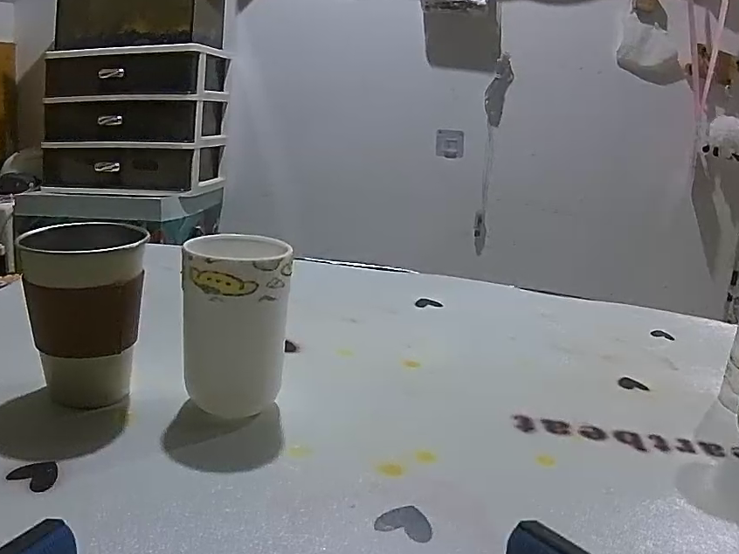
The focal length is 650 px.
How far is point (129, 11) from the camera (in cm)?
104.7
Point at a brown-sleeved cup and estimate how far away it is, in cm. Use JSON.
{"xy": [81, 274], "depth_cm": 33.7}
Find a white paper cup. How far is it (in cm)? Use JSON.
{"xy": [237, 278], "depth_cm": 33.3}
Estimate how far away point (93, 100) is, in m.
1.074
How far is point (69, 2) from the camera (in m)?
1.061
